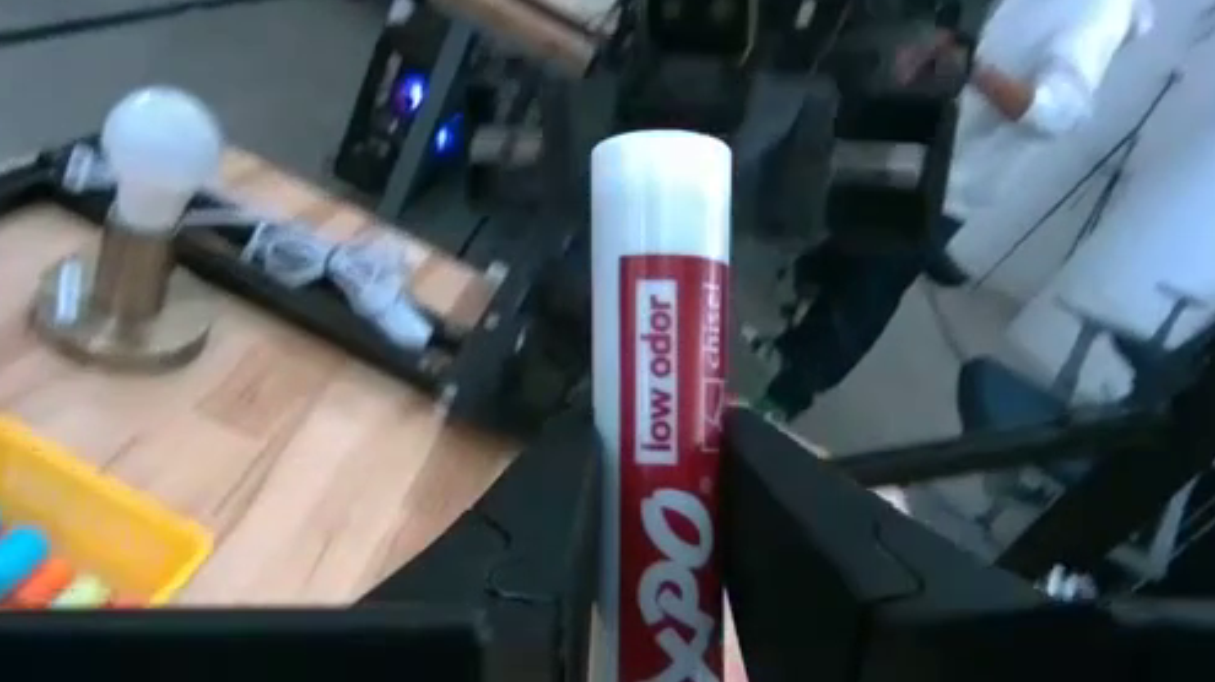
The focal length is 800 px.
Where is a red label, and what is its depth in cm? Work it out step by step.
Pixel: (659, 393)
Edges: (623, 500), (716, 500)
Size in pixels = 716 - 623 = 93 px
Physical size: about 1.0 cm
Distance from the camera = focal length * physical size / size in pixels = 800 * 1.0 / 93 = 8.6 cm
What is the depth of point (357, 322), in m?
0.561
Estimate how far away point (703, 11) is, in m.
0.299
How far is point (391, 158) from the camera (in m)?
2.454
